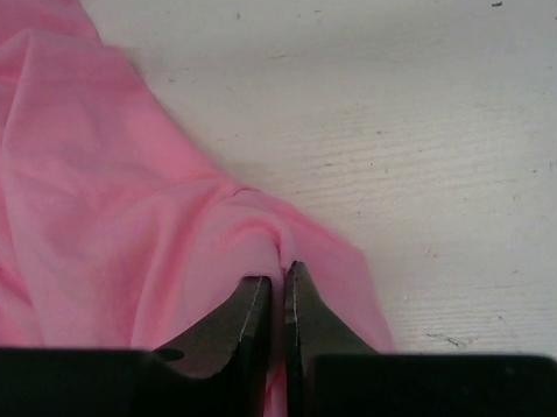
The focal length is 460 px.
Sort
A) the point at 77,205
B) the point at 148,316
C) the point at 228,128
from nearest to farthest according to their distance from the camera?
the point at 148,316, the point at 77,205, the point at 228,128

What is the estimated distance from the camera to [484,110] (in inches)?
8.40

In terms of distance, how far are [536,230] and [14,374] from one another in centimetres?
22.2

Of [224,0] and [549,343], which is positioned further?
[224,0]

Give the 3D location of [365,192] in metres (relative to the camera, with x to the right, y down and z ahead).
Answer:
(0.043, -0.008, 0.222)

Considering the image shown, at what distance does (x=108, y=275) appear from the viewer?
0.659 feet

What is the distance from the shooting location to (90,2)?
10.05 inches

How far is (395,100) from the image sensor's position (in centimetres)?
22.1

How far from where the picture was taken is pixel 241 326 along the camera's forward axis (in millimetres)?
92

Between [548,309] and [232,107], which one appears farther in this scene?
[232,107]

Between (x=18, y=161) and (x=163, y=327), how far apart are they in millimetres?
108

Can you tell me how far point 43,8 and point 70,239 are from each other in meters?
0.130

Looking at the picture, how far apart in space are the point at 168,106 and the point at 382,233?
129mm

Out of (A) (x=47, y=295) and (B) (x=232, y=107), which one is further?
(B) (x=232, y=107)

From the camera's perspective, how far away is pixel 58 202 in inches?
8.43

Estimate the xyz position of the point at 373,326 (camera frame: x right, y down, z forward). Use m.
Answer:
(0.044, 0.055, 0.208)

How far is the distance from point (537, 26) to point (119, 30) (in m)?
0.212

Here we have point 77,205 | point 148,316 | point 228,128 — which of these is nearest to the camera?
point 148,316

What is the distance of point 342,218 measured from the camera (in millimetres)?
223

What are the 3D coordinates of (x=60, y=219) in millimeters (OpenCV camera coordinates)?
(-99, 5, 211)

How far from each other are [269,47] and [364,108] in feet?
0.191

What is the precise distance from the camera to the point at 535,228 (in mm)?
206

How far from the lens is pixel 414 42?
0.726ft
